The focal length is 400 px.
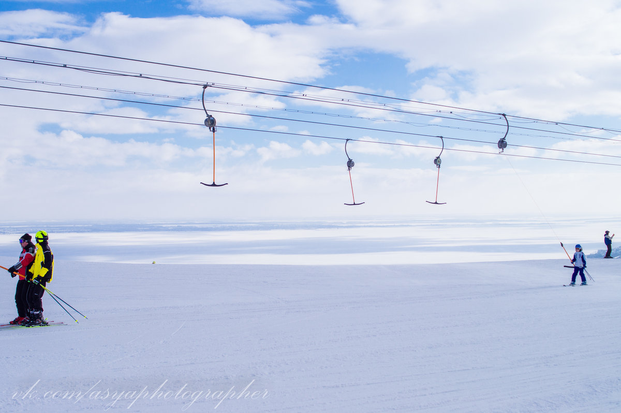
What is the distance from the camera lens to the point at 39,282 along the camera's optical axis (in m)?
8.38

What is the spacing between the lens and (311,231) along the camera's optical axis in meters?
63.6

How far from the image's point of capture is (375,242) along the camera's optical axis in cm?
4269

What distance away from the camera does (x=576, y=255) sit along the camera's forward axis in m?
13.9

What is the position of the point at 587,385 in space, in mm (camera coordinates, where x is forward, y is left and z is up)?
(5582, -3838, -2476)

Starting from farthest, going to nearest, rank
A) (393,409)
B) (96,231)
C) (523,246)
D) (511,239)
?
(96,231) > (511,239) > (523,246) > (393,409)

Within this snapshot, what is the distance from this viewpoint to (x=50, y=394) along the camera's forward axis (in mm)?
5270

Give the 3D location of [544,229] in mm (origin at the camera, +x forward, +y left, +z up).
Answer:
(69625, -40447, -3888)

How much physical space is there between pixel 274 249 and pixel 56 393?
2970 cm

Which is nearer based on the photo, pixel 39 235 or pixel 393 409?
pixel 393 409

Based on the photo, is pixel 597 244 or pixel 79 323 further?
pixel 597 244

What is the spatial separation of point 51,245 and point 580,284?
1694 inches

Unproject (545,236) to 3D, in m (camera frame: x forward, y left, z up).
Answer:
(52.38, -30.49, -3.87)

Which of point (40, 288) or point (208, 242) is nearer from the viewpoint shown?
point (40, 288)

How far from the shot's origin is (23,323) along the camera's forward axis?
8.38m

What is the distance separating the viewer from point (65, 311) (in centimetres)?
992

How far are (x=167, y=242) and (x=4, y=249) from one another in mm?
13456

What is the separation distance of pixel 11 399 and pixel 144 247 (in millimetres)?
32670

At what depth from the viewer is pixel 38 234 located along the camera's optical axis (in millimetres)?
8250

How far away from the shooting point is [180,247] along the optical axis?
36031mm

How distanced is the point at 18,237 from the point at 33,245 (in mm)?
50391

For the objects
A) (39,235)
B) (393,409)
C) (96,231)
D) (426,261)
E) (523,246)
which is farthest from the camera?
(96,231)

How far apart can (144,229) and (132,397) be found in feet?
236
